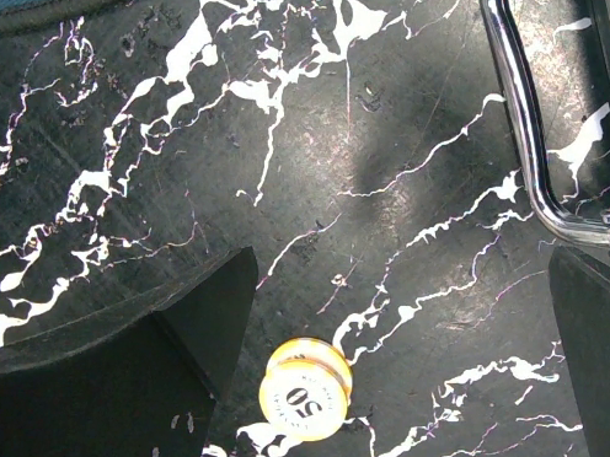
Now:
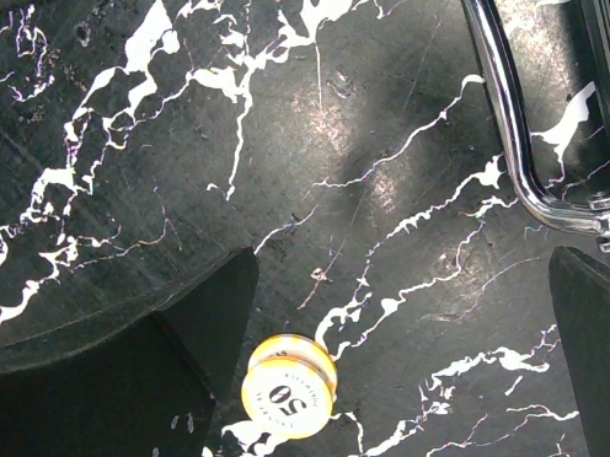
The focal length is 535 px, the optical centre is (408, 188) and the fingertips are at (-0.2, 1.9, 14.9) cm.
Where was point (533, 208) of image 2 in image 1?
[547, 221]
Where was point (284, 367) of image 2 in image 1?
[301, 369]
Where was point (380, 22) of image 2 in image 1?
[408, 42]
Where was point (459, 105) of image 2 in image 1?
[480, 122]
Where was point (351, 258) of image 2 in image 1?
[371, 265]
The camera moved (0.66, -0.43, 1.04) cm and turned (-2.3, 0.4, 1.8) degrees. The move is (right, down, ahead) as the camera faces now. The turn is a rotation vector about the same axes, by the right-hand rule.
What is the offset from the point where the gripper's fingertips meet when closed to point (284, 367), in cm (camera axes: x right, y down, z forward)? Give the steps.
Same point in image 1: (301, 369)
Lens distortion: small
With the camera's turn undone = (301, 369) rotated by (2.3, -0.4, -1.8) degrees = (304, 349)
Parallax in x = 304 - 284 = 20 px
Pixels from centre = 304 - 408 = -104 px
Depth = (focal length × move right - pixels from centre × move ahead) / parallax = (535 × 0.66 - (-104) × 1.04) / 20 = (353.1 - (-108.16)) / 20 = 461.26 / 20 = 23.1 cm
Right of the camera = (x - centre x) × depth / focal length = (284 - 408) × 23.1 / 535 = -5.4 cm
Down from the camera = (y - centre y) × depth / focal length = (367 - 188) × 23.1 / 535 = 7.7 cm
Offset = (right, down, depth) - fingertips = (-5.4, 7.7, 23.1) - (-0.2, 1.9, 14.9) = (-5.2, 5.8, 8.2) cm
Between the fingers? no
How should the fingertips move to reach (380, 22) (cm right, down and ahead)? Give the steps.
Same point in image 1: (408, 42)
Lens distortion: small
With the camera's turn undone = (408, 42) rotated by (2.3, -0.4, -1.8) degrees = (399, 19)
Parallax in x = 399 - 380 = 19 px
Pixels from centre = 399 - 408 = -9 px
Depth = (focal length × move right - pixels from centre × move ahead) / parallax = (535 × 0.66 - (-9) × 1.04) / 19 = (353.1 - (-9.36)) / 19 = 362.46 / 19 = 19.1 cm
Right of the camera = (x - centre x) × depth / focal length = (380 - 408) × 19.1 / 535 = -1.0 cm
Down from the camera = (y - centre y) × depth / focal length = (22 - 188) × 19.1 / 535 = -5.9 cm
Offset = (right, down, depth) - fingertips = (-1.0, -5.9, 19.1) - (-0.2, 1.9, 14.9) = (-0.8, -7.8, 4.2) cm
Between the fingers? no
